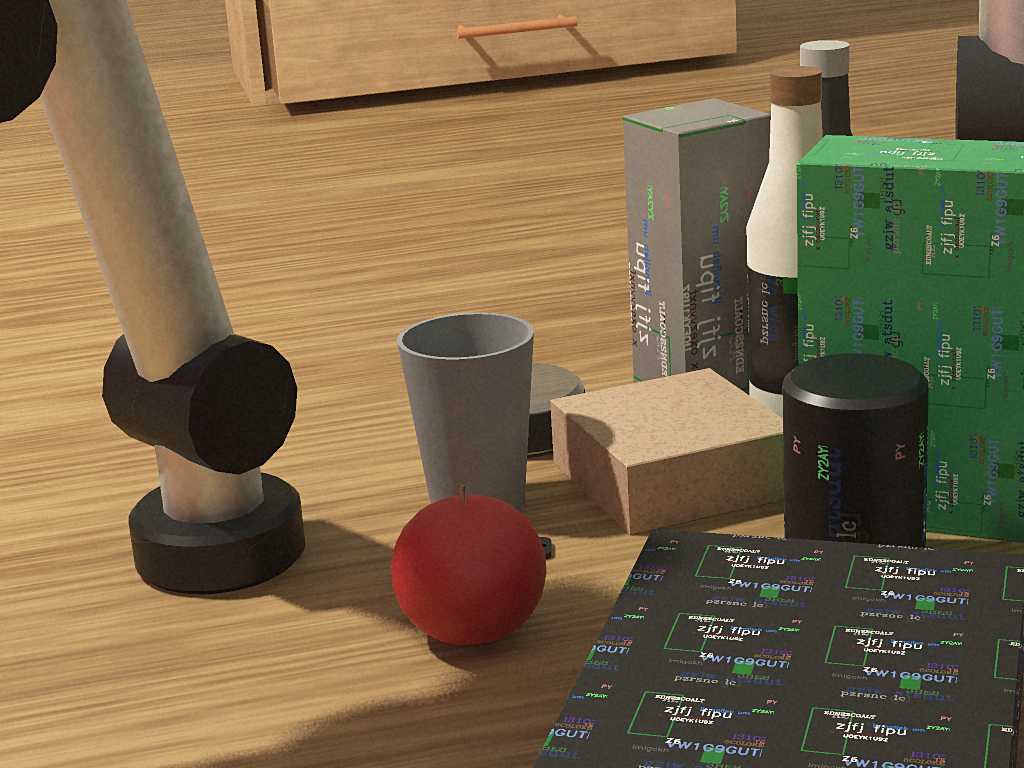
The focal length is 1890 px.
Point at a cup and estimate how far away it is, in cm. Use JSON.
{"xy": [471, 402], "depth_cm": 105.1}
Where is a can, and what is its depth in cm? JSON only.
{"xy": [856, 450], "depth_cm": 94.7}
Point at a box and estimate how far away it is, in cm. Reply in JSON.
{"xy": [692, 235], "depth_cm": 116.5}
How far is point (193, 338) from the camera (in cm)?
98.9
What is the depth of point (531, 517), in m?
1.094
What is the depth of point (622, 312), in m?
1.422
